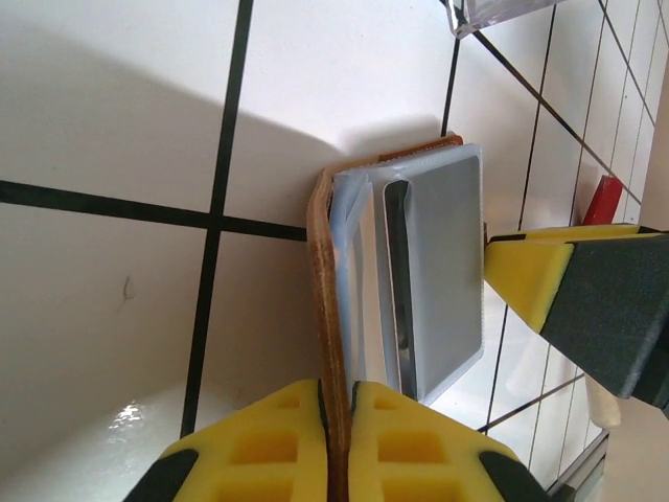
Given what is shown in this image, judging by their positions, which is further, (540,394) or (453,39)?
(540,394)

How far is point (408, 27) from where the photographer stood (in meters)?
0.148

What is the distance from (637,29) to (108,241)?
0.500 meters

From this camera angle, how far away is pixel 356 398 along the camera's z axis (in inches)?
3.20

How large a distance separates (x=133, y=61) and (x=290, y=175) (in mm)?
48

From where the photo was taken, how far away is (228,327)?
0.365 ft

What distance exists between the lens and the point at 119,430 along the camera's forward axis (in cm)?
9.4

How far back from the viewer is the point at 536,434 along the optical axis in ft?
1.082

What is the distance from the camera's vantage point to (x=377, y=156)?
5.73 inches

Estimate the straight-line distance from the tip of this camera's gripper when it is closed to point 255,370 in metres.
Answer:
0.035

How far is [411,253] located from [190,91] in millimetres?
81

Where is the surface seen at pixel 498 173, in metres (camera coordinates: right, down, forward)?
(0.087, -0.042, 0.216)

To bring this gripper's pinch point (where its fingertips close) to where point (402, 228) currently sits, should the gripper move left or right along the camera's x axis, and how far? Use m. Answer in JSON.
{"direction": "right", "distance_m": 0.021}

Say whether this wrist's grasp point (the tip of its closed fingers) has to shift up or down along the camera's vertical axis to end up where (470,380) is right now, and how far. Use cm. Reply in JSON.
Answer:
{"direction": "down", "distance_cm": 3.5}

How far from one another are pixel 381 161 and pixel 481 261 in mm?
64

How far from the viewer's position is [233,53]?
0.334 feet

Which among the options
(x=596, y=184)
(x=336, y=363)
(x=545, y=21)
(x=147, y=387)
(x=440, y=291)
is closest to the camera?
(x=336, y=363)

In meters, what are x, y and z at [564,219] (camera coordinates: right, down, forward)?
(0.175, -0.026, 0.308)

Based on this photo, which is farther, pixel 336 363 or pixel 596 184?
pixel 596 184

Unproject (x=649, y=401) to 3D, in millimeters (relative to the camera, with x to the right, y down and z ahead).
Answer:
(111, 52, 144)

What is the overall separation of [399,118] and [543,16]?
0.150m

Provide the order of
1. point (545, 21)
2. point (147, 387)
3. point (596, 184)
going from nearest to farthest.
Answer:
point (147, 387) < point (545, 21) < point (596, 184)

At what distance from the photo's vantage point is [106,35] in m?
0.082

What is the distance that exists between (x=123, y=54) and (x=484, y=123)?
0.164 meters

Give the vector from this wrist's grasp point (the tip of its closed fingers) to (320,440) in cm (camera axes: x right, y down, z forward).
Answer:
(-0.3, -0.4, -2.8)

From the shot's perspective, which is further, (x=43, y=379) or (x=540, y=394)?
(x=540, y=394)

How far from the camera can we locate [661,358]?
141 millimetres
